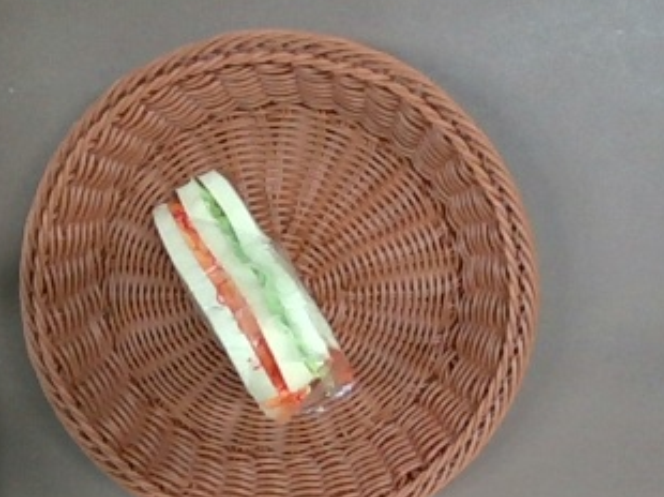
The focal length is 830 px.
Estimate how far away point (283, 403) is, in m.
0.409
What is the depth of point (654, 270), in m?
0.499
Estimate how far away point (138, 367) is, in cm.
52.3
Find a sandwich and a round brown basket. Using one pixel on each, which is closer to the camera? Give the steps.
Sandwich: at (243, 292), depth: about 42.9 cm
Round brown basket: at (420, 172), depth: about 48.1 cm
Depths: 42.9 < 48.1
Answer: sandwich
